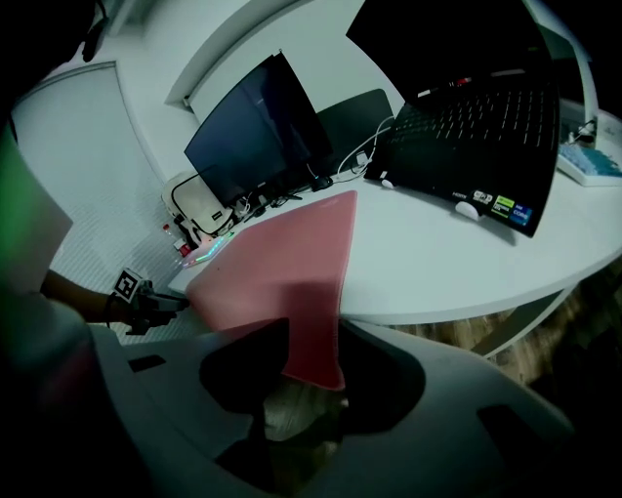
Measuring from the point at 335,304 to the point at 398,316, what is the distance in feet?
0.20

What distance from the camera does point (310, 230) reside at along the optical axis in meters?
0.28

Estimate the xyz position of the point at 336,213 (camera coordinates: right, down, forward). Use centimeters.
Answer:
(5.0, -7.1, 28.5)

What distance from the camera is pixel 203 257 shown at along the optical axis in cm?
46.4

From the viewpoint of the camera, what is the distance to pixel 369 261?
0.527ft

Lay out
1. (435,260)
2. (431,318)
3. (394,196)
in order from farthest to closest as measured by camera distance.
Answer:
(394,196) → (435,260) → (431,318)

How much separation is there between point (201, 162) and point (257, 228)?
1.604ft

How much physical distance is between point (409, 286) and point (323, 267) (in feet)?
0.34

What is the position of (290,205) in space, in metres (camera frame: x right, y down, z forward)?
(-0.072, -0.152, 0.501)

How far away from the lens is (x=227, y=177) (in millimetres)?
568

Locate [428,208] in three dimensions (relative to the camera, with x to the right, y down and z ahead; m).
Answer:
(0.163, -0.056, 0.169)

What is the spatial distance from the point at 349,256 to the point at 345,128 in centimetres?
52.5

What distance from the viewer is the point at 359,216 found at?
24.0 cm

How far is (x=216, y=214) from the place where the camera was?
0.66 m

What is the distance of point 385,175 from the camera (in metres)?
0.26

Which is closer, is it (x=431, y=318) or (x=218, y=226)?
(x=431, y=318)

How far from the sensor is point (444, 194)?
0.452 ft

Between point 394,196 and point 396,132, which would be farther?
point 396,132

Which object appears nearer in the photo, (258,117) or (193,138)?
(258,117)

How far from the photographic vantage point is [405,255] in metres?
0.14

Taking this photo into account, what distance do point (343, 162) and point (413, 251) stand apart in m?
0.47

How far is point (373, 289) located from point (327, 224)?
16.4 cm

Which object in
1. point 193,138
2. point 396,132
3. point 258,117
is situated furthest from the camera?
point 193,138
